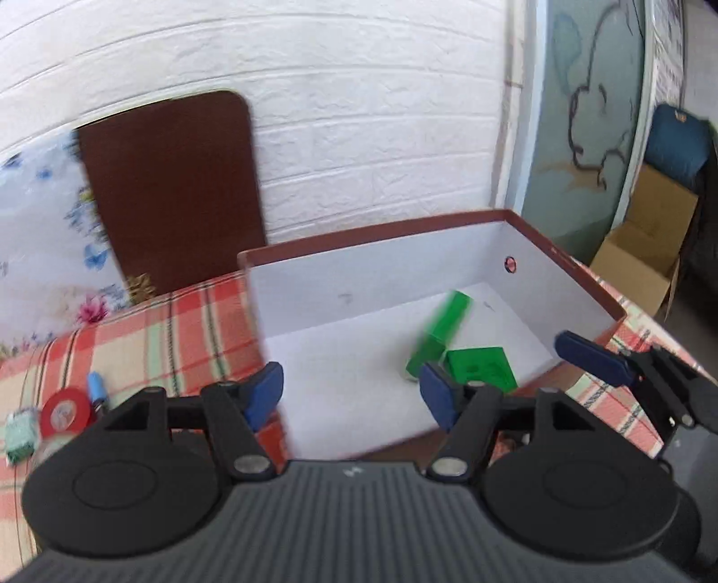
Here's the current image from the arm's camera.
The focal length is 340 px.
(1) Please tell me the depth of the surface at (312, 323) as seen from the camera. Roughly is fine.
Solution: Roughly 34 cm
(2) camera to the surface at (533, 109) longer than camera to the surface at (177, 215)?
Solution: Yes
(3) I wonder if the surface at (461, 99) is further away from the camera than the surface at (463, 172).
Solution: No
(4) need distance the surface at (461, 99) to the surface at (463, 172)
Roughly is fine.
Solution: Roughly 15 cm
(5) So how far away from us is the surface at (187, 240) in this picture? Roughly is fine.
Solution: Roughly 39 cm
